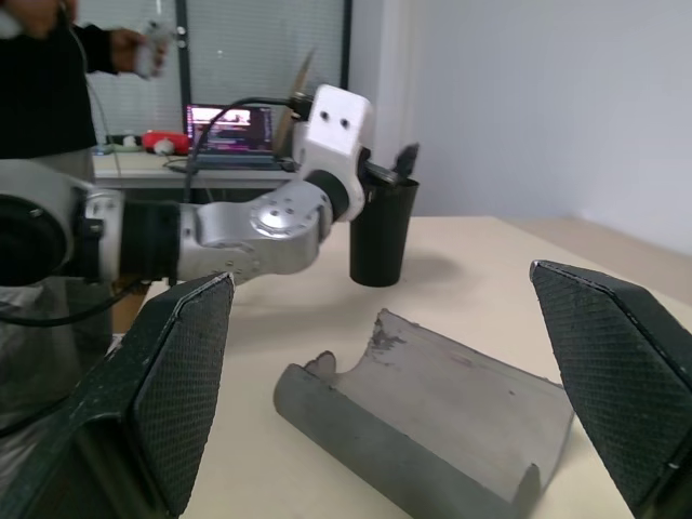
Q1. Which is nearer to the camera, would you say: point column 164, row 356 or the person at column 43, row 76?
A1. Point column 164, row 356

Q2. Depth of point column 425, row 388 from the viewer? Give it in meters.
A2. ~0.315 m

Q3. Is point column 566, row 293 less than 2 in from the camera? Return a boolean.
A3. False

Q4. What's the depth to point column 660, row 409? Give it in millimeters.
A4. ~62 mm

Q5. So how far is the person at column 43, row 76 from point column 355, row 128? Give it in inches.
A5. ~34.8 in

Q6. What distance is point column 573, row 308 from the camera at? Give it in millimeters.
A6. ~84 mm

